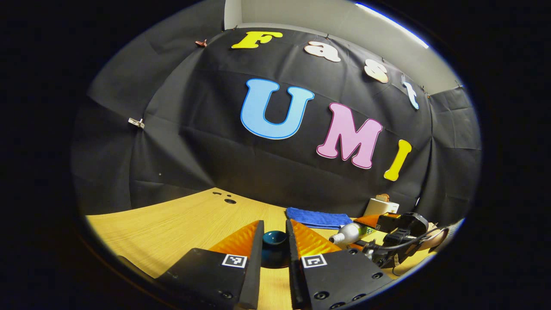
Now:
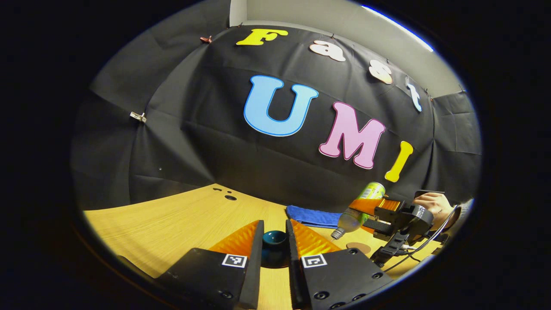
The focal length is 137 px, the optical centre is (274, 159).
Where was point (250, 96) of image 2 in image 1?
[247, 100]
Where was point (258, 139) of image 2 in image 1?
[256, 142]
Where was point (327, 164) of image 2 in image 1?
[325, 165]
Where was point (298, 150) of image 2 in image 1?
[296, 152]
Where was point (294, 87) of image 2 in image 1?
[290, 89]
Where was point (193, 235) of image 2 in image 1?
[194, 238]
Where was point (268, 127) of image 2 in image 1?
[265, 130]
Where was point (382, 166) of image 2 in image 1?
[381, 166]
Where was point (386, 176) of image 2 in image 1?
[385, 175]
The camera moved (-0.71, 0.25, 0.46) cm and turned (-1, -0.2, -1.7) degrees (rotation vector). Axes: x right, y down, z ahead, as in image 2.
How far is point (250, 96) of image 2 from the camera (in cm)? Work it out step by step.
In image 1: (247, 100)
Lens distortion: too large to triangulate
Estimated depth ≈ 57.9 cm
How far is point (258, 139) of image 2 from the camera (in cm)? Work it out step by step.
In image 1: (256, 142)
Lens distortion: small
Corrected for the turn = (256, 142) rotated by (1, 0.2, 1.7) degrees = (257, 139)
Disparity in x = 257 − 258 = -1 px, too small to triangulate
Estimated depth ≈ 61.5 cm
